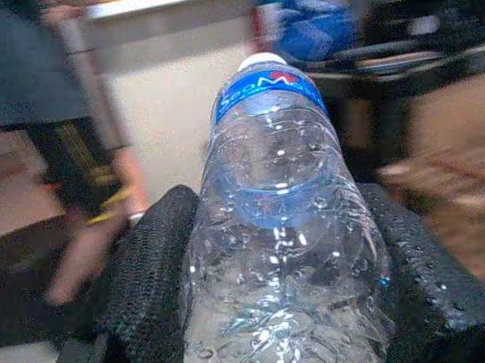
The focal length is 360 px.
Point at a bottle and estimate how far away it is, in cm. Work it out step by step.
Pixel: (285, 287)
Endpoints: (195, 220), (372, 220)
Apparent size = 372 - 195 = 177 px
True size ≈ 3.7 cm
Distance = focal length × true size / apparent size = 360 × 3.7 / 177 = 7.5 cm
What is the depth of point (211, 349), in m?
0.070
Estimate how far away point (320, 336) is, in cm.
6.8
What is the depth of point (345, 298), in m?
0.068
